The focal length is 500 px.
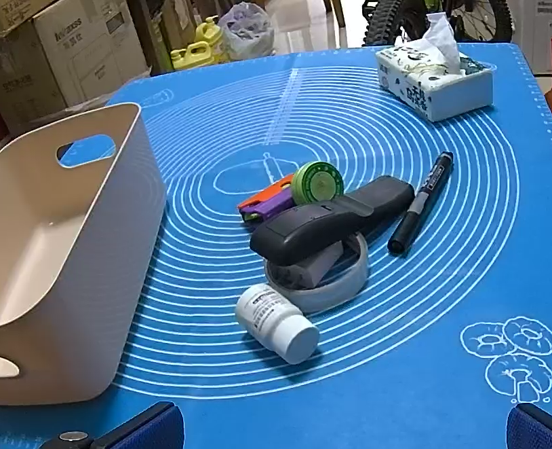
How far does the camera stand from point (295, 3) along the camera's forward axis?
2619mm

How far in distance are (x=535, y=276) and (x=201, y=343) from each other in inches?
10.96

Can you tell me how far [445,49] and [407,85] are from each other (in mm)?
68

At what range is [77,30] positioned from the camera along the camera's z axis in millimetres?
1165

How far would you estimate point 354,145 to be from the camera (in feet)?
1.874

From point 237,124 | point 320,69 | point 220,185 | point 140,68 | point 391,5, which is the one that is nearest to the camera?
point 220,185

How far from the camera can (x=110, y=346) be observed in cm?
38.4

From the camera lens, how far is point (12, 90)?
1.160 meters

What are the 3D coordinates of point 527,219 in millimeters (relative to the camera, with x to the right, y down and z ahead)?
(226, -9, 420)

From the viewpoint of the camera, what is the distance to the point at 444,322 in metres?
0.361

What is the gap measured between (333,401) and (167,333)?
0.531 feet

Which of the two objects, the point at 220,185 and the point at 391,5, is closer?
the point at 220,185

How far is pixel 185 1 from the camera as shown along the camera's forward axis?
1833 mm

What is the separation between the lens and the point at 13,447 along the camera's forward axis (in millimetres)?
365

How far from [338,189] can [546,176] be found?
0.694ft

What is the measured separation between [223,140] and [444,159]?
0.944 ft

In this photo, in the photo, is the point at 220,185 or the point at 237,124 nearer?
the point at 220,185

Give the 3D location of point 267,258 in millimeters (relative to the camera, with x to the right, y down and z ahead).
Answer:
(-7, 26, 396)

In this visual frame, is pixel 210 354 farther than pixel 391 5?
No

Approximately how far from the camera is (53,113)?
3.911ft

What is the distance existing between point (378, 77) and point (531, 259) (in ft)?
1.298

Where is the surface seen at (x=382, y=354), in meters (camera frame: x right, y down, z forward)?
(0.076, 0.094, 0.353)

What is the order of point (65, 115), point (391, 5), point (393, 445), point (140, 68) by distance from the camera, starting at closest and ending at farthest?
point (393, 445) → point (391, 5) → point (65, 115) → point (140, 68)
